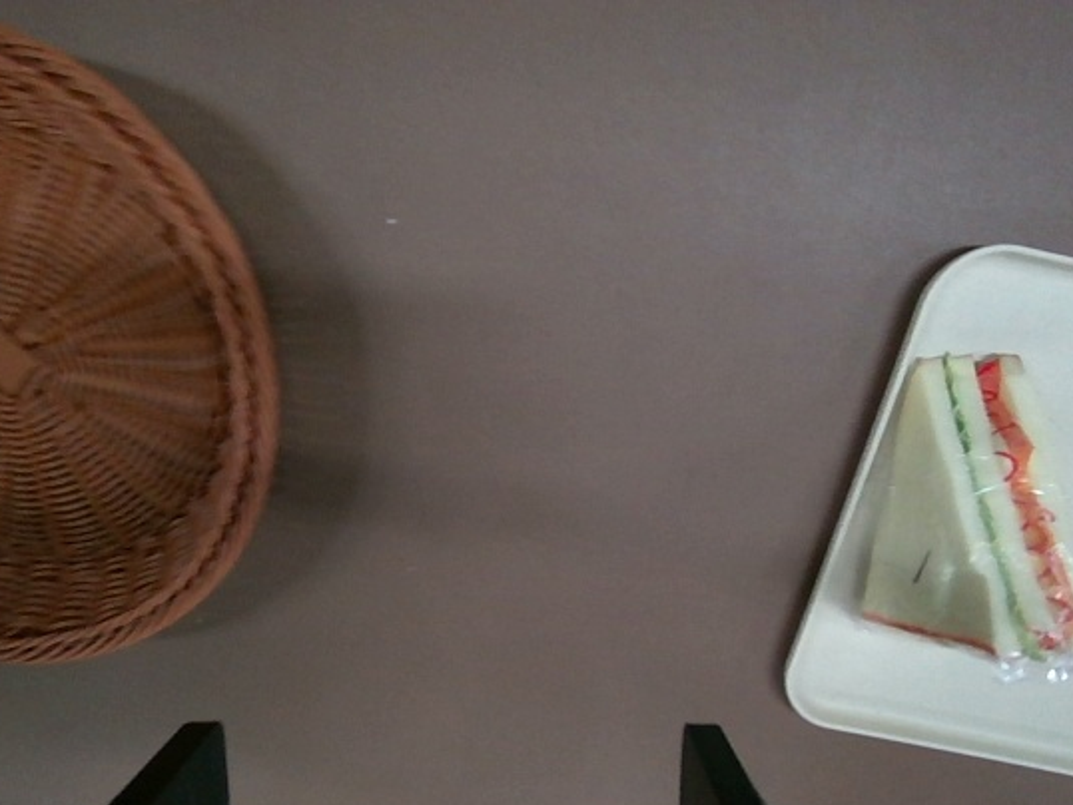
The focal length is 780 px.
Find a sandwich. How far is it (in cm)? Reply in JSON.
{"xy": [978, 511], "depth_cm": 31.7}
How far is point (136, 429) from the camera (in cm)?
38.8
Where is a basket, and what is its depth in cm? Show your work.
Pixel: (34, 381)
Edges: (77, 64), (77, 656)
Size in the image = 656 − 64 = 592 px
Physical size ≈ 26.7 cm
Distance from the camera = focal length × physical size ÷ size in the image = 780 × 26.7 ÷ 592 = 35.2 cm
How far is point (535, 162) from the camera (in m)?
0.35
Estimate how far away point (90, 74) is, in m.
0.30
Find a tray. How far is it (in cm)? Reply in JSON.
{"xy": [1072, 357], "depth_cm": 37.1}
